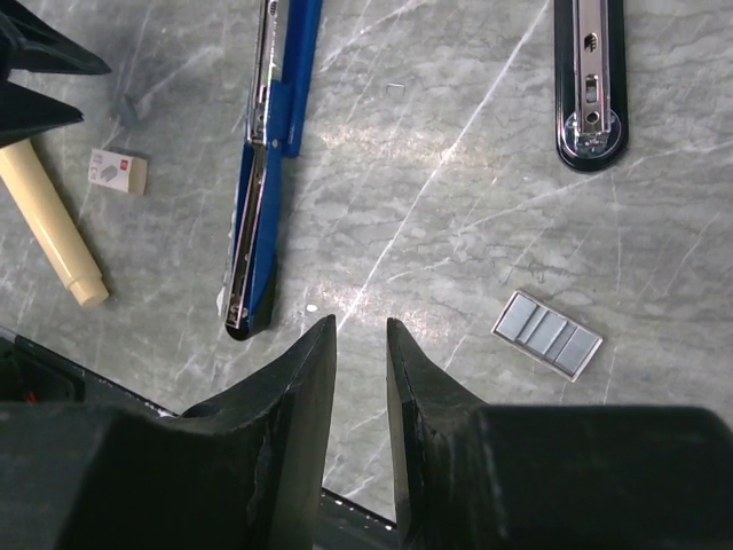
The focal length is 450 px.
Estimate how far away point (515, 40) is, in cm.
26.3
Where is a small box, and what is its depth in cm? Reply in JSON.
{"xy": [116, 171], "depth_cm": 38.3}
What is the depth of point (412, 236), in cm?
29.8
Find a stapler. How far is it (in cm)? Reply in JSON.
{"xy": [289, 23], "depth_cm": 30.4}
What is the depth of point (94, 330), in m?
0.437
